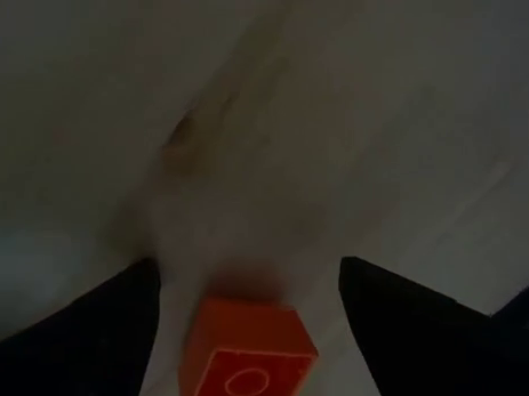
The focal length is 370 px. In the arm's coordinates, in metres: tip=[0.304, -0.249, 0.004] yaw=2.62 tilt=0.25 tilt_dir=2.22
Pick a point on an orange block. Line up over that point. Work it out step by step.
Orange block: at (246, 356)
Going straight down, the gripper lands at: (249, 264)
Gap right in the picture ~ -0.005 m
Gap up in the picture ~ -0.019 m
Picture right, in the arm's axes = (cos(yaw), sin(yaw)) = (cos(2.62), sin(2.62)) = (-0.867, 0.498)
Picture up, in the arm's axes = (-sin(yaw), cos(yaw)) = (-0.498, -0.867)
Move = gap right * picture right + gap up * picture up = -0.005 * (-0.867, 0.498) + (-0.019) * (-0.498, -0.867) = (0.014, 0.014) m
New position = tip + move = (0.304, -0.249) + (0.014, 0.014) = (0.318, -0.235) m
Distance to move = sqrt(0.014**2 + 0.014**2) = 0.01980 m
Already lined up (within 0.02 m)? 0.01980 < 0.02, so yes
